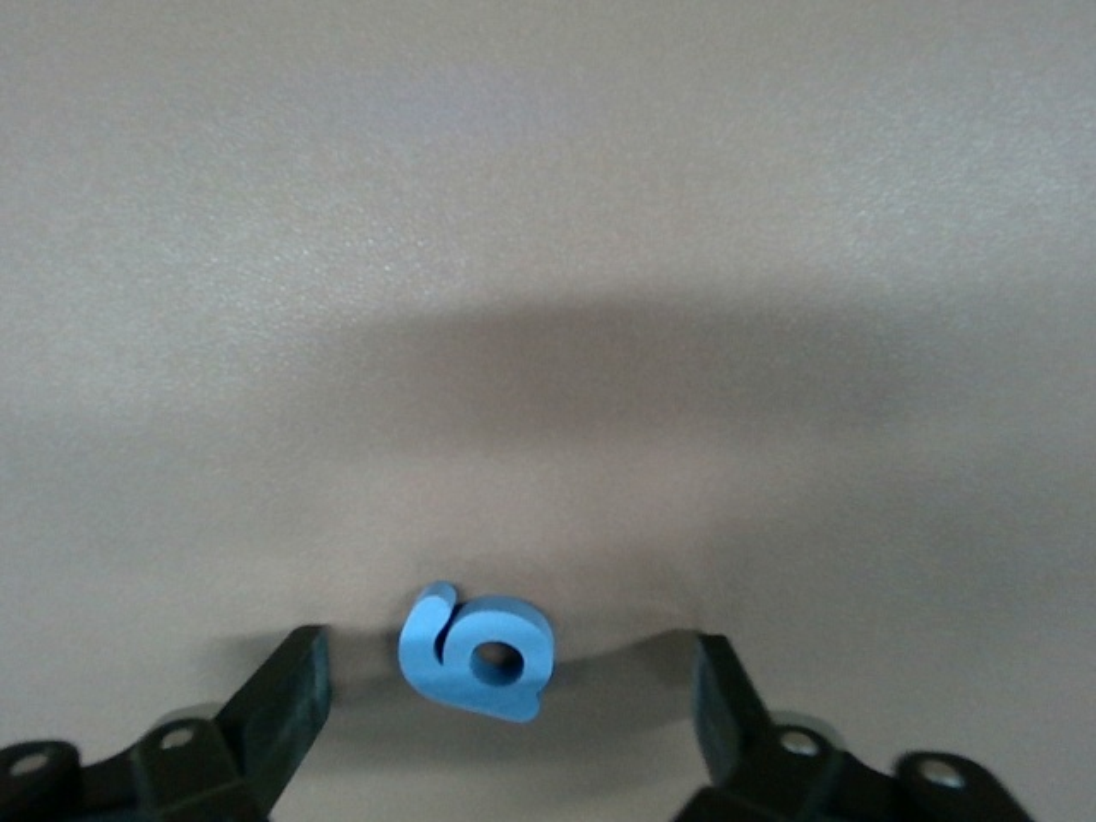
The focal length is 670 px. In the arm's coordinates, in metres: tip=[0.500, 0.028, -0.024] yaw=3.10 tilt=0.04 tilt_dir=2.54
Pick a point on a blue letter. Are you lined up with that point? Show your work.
Blue letter: at (478, 651)
Where the gripper would land: (511, 669)
Error right in the image ≈ -0.007 m
Error up in the image ≈ 0.013 m
Image right, in the arm's axes = (cos(yaw), sin(yaw)) = (cos(3.10), sin(3.10)) = (-0.999, 0.042)
Image up, in the arm's axes = (-sin(yaw), cos(yaw)) = (-0.042, -0.999)
Move = error right × image right + error up × image up = -0.007 × (-0.999, 0.042) + 0.013 × (-0.042, -0.999) = (0.006, -0.013) m
New position = tip + move = (0.500, 0.028) + (0.006, -0.013) = (0.506, 0.015) m
Distance to move = √(0.006² + (-0.013)²) = 0.014 m
Lined up (within 0.02 m)? 0.014 < 0.02, so yes
